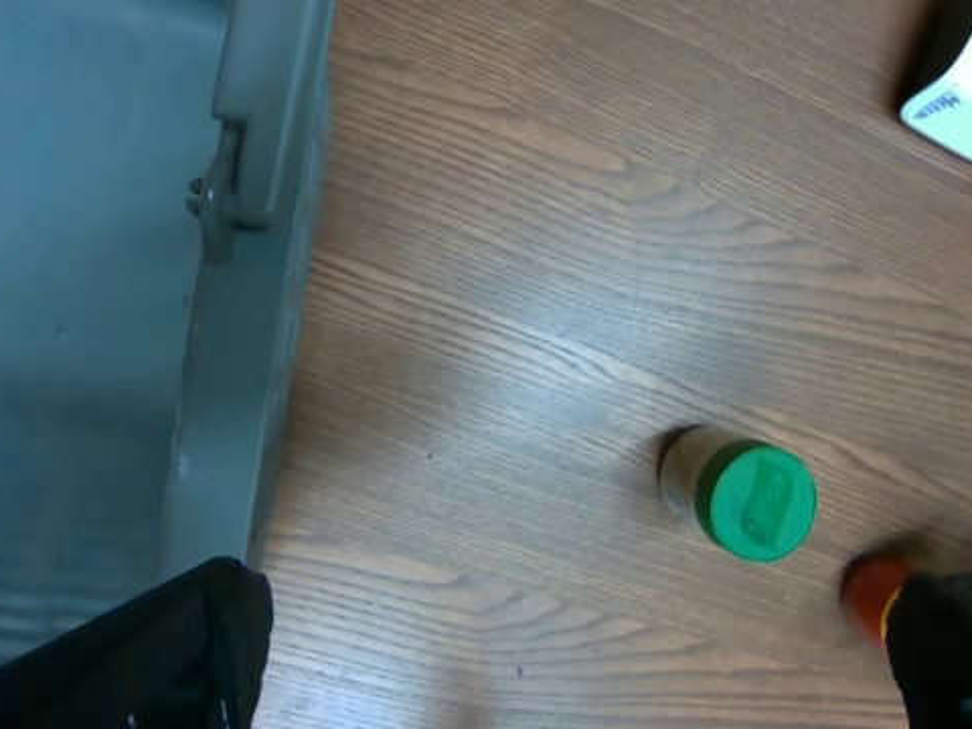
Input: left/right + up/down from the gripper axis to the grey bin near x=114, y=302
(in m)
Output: Go 0.254 m left and 0.054 m down.
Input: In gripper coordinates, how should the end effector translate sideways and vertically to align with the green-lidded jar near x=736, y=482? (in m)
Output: It's 0.089 m right and 0.144 m down.
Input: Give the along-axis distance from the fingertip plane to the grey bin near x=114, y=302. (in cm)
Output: About 26.7 cm.
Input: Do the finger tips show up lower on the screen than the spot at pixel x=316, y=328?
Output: Yes.
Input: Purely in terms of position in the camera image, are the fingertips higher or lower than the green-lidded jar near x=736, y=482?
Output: In the camera image, the fingertips appear lower than the green-lidded jar near x=736, y=482.
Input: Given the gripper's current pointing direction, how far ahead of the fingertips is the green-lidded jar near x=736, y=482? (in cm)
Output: 22.5 cm along the approach axis.
